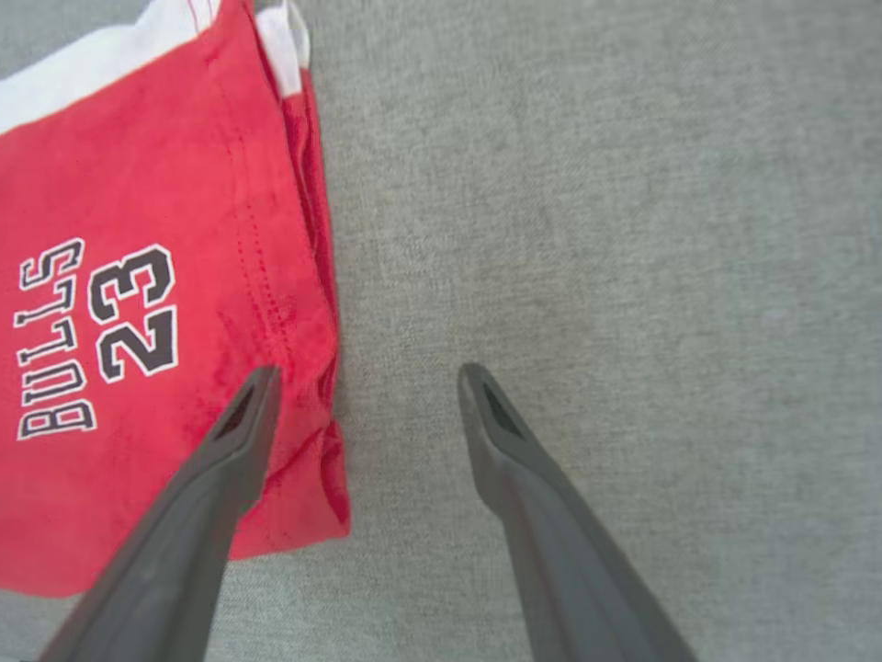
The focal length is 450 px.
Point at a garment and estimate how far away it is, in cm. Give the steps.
Pixel: (64, 245)
Opposite edges: (46, 60), (76, 592)
Size in the image = sqrt((76 - 46)^2 + (592 - 60)^2) = 533 px
Physical size ≈ 16.1 cm
Depth = focal length * physical size / size in the image = 450 * 16.1 / 533 = 13.6 cm
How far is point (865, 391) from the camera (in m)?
0.086
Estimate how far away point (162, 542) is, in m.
0.063
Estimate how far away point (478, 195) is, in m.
0.106
